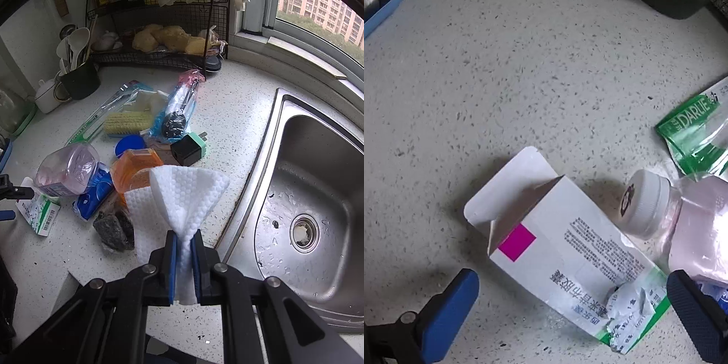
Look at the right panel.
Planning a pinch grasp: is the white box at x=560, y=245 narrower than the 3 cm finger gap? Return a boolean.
False
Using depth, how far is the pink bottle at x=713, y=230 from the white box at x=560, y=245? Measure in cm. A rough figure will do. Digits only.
9
